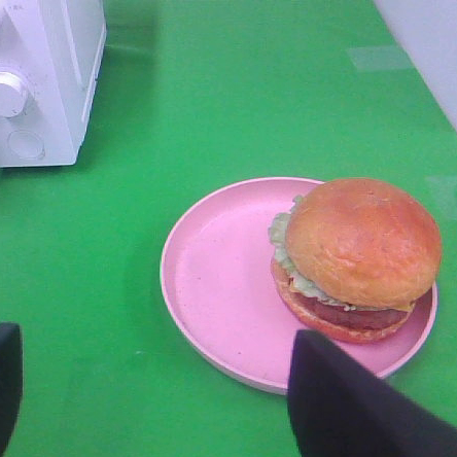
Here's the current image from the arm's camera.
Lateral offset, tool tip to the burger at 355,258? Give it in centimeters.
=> right: 13.1
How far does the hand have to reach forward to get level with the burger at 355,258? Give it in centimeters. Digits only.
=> 20.2
